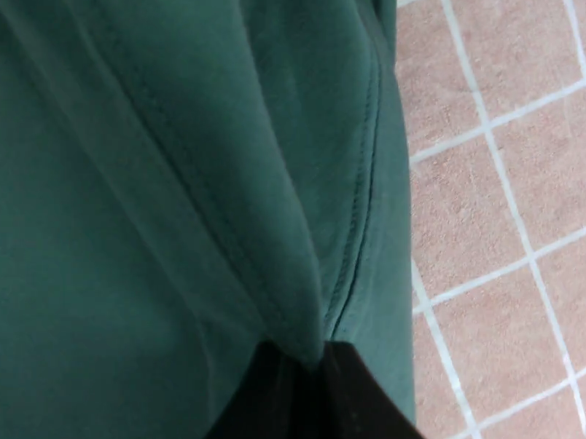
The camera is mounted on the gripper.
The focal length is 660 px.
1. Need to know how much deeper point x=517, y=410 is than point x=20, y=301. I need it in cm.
4.2cm
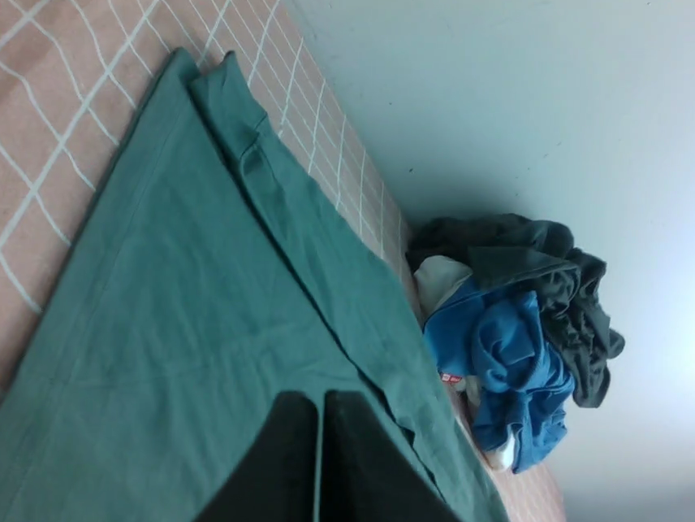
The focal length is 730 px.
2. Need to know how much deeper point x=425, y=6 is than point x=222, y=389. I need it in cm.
35.1cm
